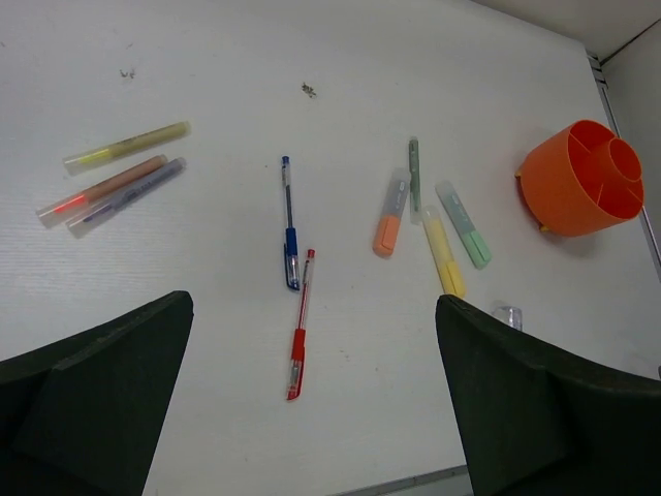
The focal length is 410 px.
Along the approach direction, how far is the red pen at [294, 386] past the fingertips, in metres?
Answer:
I'd say 0.061 metres.
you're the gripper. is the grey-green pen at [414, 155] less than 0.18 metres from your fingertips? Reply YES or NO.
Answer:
NO
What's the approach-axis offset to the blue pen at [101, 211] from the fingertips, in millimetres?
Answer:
Estimated 172 millimetres.
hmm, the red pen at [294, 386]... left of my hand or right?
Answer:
I'd say left.
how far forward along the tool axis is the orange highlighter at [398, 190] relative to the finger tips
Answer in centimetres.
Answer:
28.6 centimetres along the approach axis.
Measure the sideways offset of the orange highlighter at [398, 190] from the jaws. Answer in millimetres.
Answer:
Roughly 90 millimetres to the right for the orange highlighter at [398, 190].
